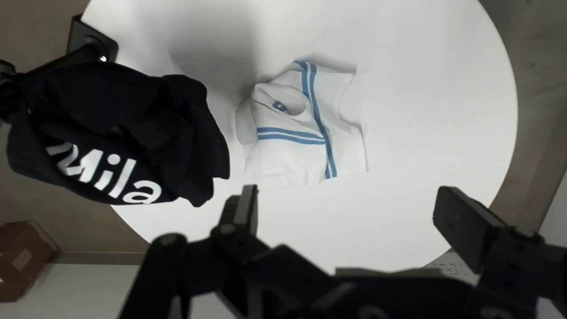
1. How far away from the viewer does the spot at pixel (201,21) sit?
54.5 centimetres
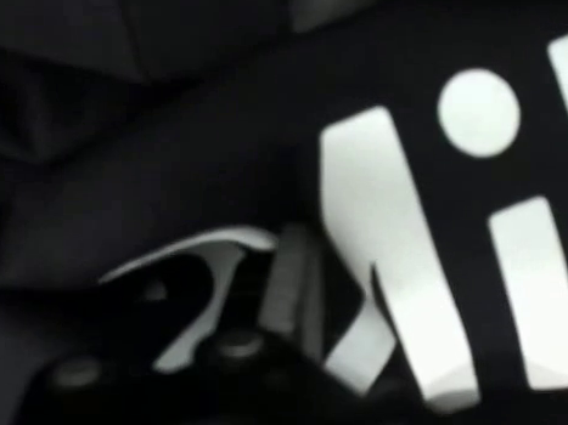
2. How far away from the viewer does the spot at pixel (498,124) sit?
12.4 centimetres
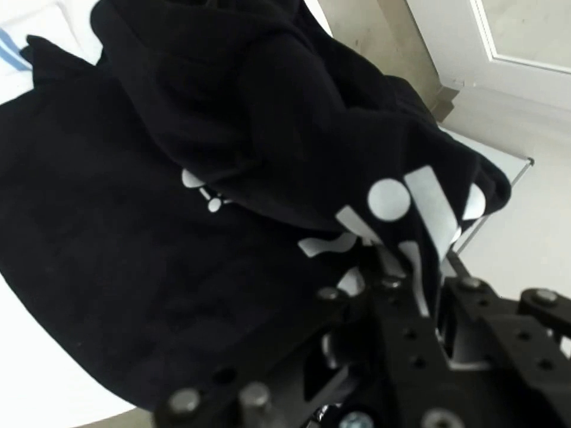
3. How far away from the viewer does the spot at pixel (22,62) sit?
53.8 centimetres
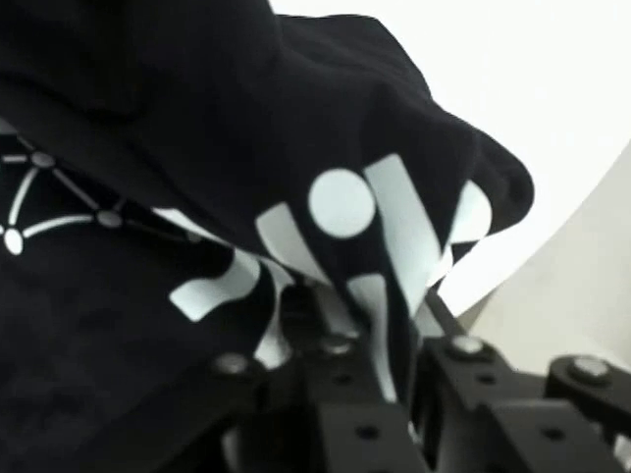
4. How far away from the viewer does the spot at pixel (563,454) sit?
9.9 centimetres
